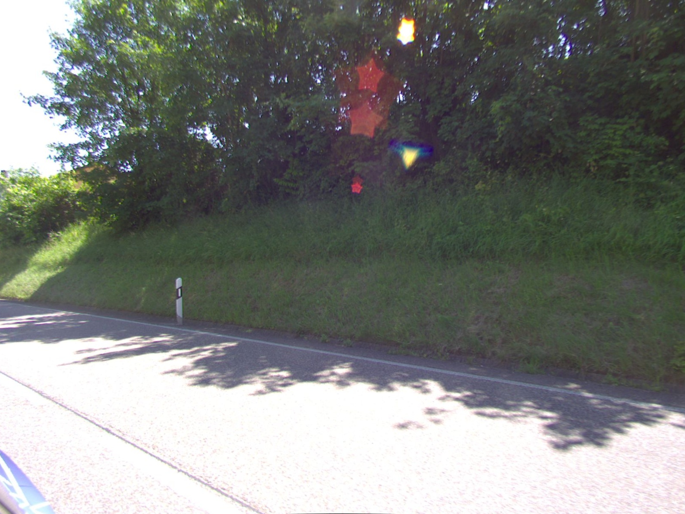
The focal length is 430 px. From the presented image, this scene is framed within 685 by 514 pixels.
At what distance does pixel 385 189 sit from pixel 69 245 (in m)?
17.0

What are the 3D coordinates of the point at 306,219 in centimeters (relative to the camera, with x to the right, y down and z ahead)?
(-105, -108, 1252)

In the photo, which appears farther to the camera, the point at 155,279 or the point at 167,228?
the point at 167,228

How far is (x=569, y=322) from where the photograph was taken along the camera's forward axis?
6088 mm

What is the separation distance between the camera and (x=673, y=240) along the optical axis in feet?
20.8

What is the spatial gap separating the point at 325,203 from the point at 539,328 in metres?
7.86

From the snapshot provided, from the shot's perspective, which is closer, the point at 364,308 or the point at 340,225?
the point at 364,308

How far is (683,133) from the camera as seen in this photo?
350 inches

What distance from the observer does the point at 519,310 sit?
6.61 metres

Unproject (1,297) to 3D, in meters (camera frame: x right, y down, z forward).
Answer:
(-15.23, 1.78, 19.15)

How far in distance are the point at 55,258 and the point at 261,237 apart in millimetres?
12697

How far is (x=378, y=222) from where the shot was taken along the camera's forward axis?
10255mm

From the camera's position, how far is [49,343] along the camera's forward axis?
26.2 ft

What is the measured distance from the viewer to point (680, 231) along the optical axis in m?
6.35

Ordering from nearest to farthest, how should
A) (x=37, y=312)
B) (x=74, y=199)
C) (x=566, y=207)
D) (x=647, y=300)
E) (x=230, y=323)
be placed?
(x=647, y=300) → (x=566, y=207) → (x=230, y=323) → (x=37, y=312) → (x=74, y=199)

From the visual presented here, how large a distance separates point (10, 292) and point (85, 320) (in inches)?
449

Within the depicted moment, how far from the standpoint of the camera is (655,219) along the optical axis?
686cm

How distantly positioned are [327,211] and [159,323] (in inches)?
207

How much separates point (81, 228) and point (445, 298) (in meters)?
21.9

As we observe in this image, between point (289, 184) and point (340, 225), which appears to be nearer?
point (340, 225)

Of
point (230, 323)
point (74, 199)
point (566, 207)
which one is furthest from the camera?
point (74, 199)

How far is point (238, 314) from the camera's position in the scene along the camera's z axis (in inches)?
397

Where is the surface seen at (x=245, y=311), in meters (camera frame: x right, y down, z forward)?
(-2.29, 1.25, 10.03)
